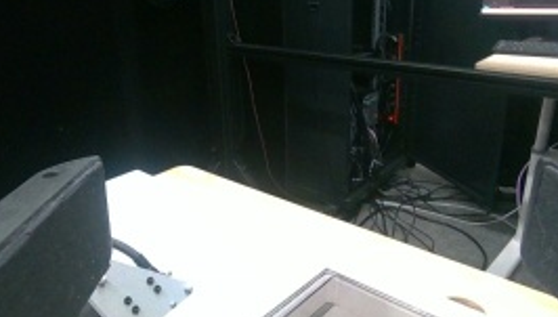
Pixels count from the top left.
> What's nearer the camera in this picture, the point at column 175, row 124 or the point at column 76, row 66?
The point at column 76, row 66, by the look of it.
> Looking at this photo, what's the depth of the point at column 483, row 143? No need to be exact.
About 6 feet.
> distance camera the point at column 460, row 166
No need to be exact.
The point at column 460, row 166 sits about 7 feet away.
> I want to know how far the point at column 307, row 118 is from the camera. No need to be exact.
I'd estimate 6 feet.
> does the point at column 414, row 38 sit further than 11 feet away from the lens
No.
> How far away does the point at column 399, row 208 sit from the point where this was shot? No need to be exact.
The point at column 399, row 208 sits about 7 feet away.
